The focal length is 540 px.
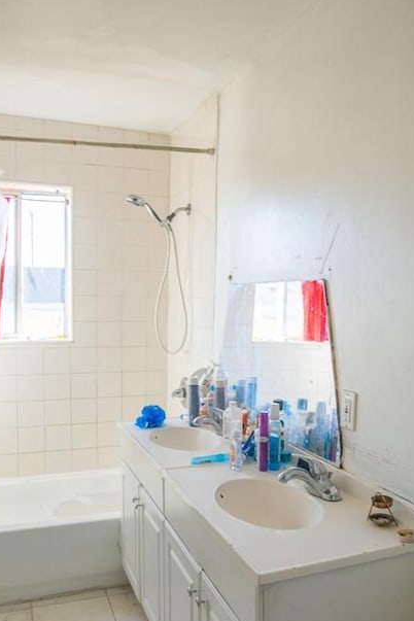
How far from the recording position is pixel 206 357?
2848 millimetres

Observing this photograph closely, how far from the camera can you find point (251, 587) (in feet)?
3.71

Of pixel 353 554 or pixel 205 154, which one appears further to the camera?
pixel 205 154

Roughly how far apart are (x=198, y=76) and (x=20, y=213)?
1.43m

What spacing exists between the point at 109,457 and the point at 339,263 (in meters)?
2.29

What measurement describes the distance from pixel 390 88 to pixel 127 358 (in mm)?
2376

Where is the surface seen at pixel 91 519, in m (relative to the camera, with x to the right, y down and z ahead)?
(-0.56, 1.00, 2.50)

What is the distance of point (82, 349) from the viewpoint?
11.0 ft

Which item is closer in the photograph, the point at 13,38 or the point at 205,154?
the point at 13,38

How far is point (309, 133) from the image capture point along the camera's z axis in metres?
1.90

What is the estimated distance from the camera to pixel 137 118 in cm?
319

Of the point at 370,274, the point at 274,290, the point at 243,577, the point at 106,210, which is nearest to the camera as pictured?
the point at 243,577

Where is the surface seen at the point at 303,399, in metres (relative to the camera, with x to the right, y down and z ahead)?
(0.34, 0.31, 1.87)

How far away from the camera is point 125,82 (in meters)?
2.63

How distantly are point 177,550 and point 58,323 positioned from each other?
6.72 feet

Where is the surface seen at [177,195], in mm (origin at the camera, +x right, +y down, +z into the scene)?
(-176, -689, 3385)

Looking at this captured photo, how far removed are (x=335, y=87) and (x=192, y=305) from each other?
5.18ft

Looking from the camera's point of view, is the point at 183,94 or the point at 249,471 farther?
the point at 183,94

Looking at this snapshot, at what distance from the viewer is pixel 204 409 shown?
2.43m

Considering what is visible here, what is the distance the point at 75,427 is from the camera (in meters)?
3.33

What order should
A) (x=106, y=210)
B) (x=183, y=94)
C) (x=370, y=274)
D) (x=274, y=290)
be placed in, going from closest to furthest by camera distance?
(x=370, y=274) → (x=274, y=290) → (x=183, y=94) → (x=106, y=210)

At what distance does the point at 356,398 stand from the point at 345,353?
5.7 inches

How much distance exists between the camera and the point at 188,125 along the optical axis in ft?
10.3
